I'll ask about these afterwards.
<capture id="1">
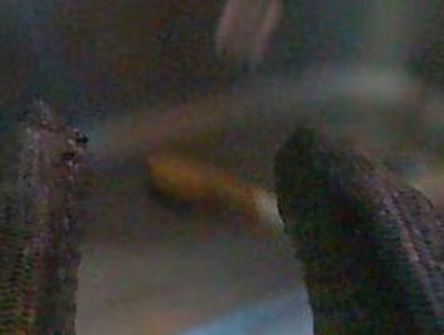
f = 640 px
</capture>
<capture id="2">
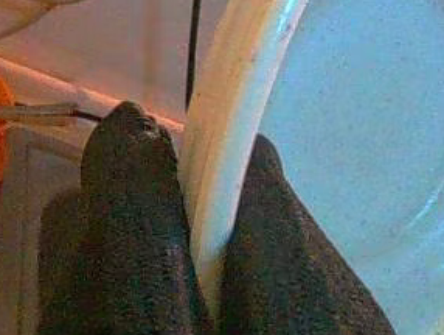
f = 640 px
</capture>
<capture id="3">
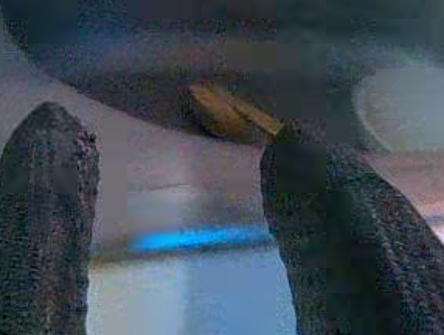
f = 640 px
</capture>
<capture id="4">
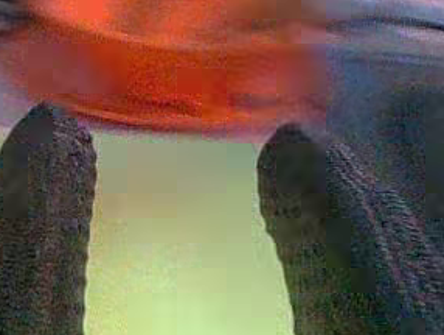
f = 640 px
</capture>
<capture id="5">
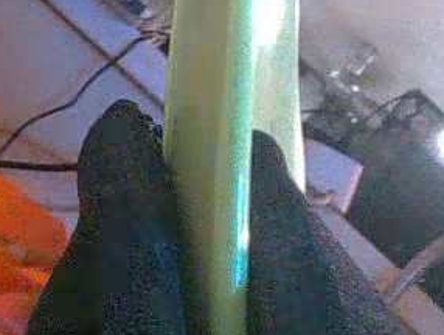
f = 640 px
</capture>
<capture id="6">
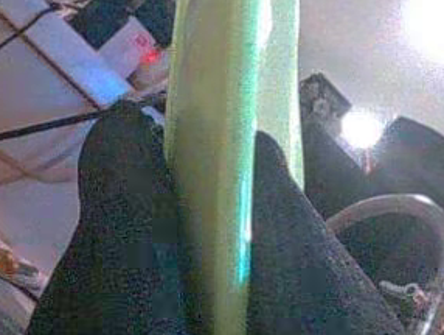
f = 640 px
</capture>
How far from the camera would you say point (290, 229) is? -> 6.8 cm or so.
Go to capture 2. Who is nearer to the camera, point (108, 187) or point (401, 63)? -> Looks like point (108, 187).
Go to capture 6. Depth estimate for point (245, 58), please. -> Looks like 7.0 cm.
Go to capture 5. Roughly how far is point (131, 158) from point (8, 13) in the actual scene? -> The distance is about 53.0 cm.
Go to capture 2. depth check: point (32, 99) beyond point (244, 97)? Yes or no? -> yes
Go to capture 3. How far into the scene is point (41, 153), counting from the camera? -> 8.6 cm from the camera.
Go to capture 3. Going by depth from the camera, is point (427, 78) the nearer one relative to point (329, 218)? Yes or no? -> no
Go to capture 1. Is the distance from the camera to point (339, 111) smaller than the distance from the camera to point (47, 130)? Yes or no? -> no
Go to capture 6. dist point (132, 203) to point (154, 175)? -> roughly 0.6 cm
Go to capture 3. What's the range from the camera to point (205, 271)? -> That's 16.8 cm.
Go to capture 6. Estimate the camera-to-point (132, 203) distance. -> 6.9 cm, roughly.
